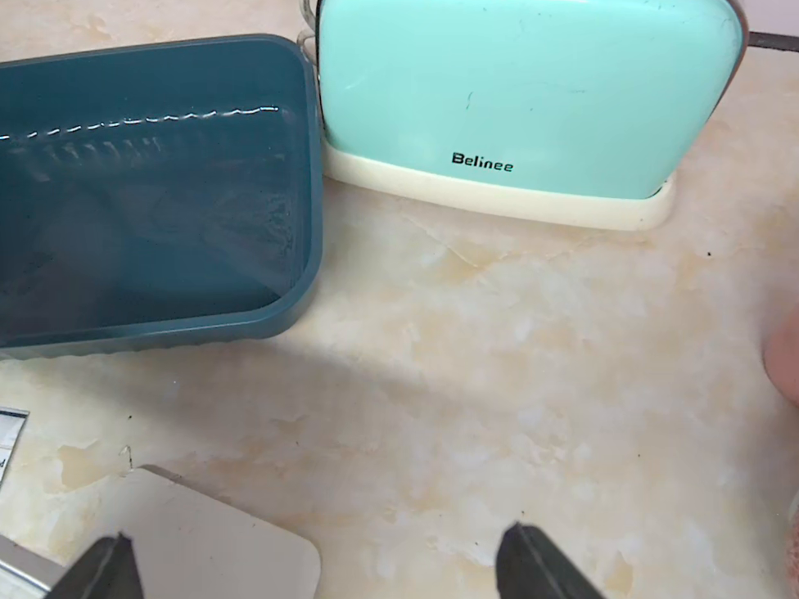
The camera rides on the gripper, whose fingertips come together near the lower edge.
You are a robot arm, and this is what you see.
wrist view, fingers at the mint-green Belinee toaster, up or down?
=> Up.
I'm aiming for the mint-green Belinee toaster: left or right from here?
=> Right.
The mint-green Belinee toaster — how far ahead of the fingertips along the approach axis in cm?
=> 27.3 cm.
